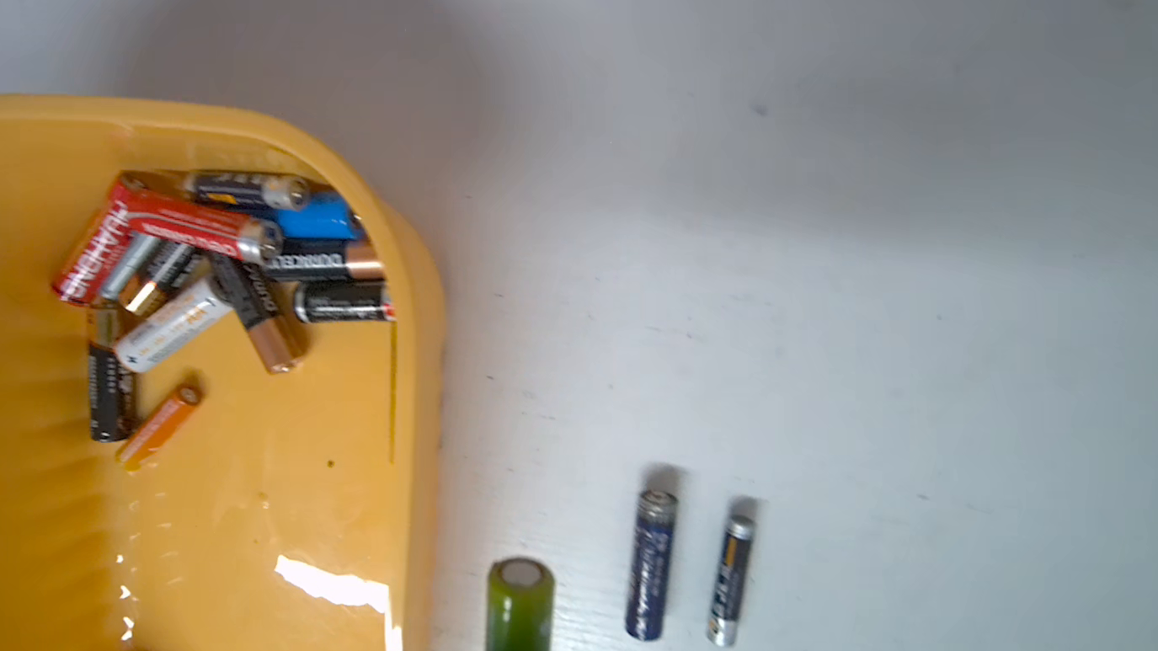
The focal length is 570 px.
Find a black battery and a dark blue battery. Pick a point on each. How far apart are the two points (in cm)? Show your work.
Black battery: at (738, 529), depth ≈ 18.7 cm
Dark blue battery: at (659, 508), depth ≈ 18.7 cm
Offset in the image plane ≈ 2.7 cm
Depth offset = 18.7 - 18.7 = 0.0 cm
Total distance = √(offset in the image plane² + depth offset²) = √(2.7² + 0.0²) = 2.7 cm
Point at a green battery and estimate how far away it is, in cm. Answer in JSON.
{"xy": [519, 578], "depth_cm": 8.1}
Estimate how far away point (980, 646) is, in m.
0.19
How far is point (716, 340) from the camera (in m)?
0.18
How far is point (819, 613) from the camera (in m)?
0.19
